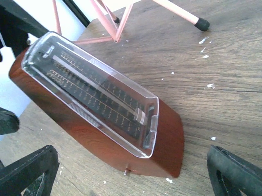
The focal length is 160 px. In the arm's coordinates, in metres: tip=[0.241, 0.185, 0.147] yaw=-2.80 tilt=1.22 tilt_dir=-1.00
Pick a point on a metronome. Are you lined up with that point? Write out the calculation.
Metronome: at (98, 111)
Where the gripper would land if lowered straight down: (194, 194)
Gap right in the picture: about -0.036 m
Gap up in the picture: about 0.048 m
Picture right, in the arm's axes = (cos(yaw), sin(yaw)) = (cos(-2.80), sin(-2.80)) = (-0.942, -0.335)
Picture up, in the arm's axes = (-sin(yaw), cos(yaw)) = (0.335, -0.942)
Move = gap right * picture right + gap up * picture up = -0.036 * (-0.942, -0.335) + 0.048 * (0.335, -0.942) = (0.050, -0.033) m
Target = tip + move = (0.241, 0.185) + (0.050, -0.033) = (0.291, 0.152) m
Length of the move = sqrt(0.050^2 + (-0.033)^2) = 0.060 m
Lined up (within 0.02 m)? 0.060 >= 0.02, so no
